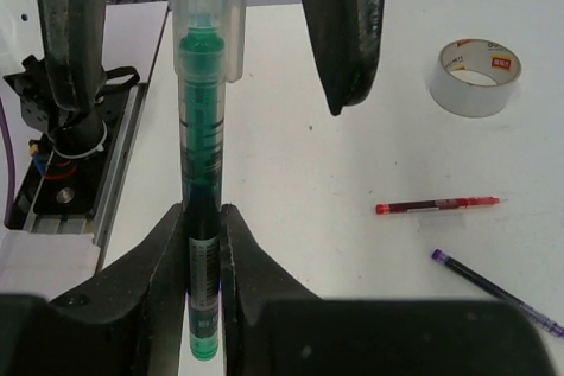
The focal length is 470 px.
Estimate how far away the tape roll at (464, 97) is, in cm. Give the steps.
Physical size ≈ 8.0 cm
Edges: (437, 68), (513, 89)
Size in pixels = √((513 - 437)² + (89 - 68)²) = 79 px
Depth = focal length × physical size / size in pixels = 470 × 8.0 / 79 = 47.6 cm
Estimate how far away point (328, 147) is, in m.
0.516
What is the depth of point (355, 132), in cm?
52.4
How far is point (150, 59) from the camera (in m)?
0.647
